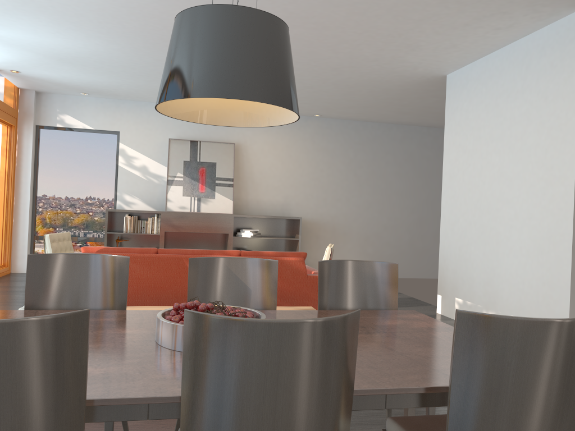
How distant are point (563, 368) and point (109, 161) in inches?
345

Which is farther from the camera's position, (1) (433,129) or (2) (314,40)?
(1) (433,129)

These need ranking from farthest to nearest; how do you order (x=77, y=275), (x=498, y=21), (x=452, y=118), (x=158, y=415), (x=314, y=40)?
1. (x=452, y=118)
2. (x=314, y=40)
3. (x=498, y=21)
4. (x=77, y=275)
5. (x=158, y=415)

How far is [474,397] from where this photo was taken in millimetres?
1407

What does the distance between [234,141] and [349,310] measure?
701cm

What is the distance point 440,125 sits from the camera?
10.2 metres

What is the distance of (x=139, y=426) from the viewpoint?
2.76 meters

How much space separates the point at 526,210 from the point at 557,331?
4006mm

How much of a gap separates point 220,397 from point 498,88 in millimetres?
5284

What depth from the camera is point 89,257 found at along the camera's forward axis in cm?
258

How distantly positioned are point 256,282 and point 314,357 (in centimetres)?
152

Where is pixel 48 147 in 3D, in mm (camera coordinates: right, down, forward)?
(-4242, -1122, 8821)

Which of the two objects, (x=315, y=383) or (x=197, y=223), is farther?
(x=197, y=223)

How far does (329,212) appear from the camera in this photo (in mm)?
9887

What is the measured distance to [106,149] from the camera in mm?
9032

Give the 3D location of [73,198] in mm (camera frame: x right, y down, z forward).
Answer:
(-3833, -229, 8911)

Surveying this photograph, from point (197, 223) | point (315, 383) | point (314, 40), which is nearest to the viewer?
point (315, 383)

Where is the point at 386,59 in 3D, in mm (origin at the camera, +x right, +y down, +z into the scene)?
(1196, -1845, 6042)

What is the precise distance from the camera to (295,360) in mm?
1201

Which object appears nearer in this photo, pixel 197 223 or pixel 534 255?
pixel 534 255

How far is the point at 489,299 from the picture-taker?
5497 millimetres

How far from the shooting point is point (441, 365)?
1744 mm

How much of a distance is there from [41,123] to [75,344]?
28.4 ft
